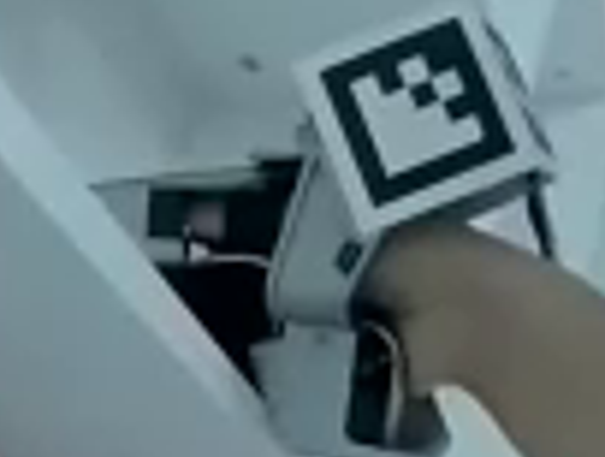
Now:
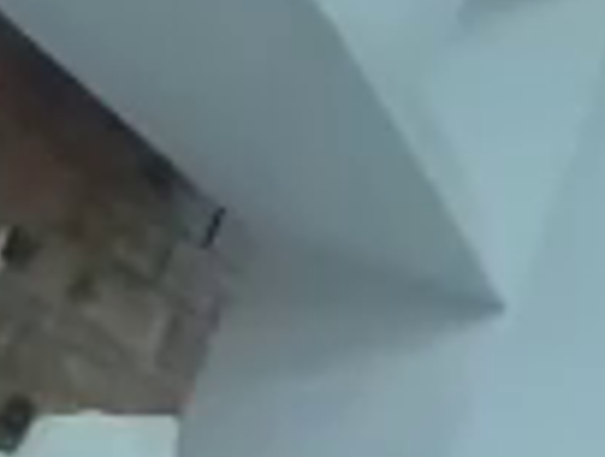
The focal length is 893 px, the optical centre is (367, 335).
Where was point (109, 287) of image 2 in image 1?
out of view
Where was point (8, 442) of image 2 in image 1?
out of view
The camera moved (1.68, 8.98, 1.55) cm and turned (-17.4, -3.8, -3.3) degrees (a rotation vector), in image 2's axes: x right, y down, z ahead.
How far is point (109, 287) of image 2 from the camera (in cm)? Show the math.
Same point in image 1: out of view, so can't triangulate
Depth by eye ≈ 74.4 cm
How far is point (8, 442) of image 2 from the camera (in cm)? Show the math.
Same point in image 1: out of view, so can't triangulate
Depth by eye ≈ 68.7 cm
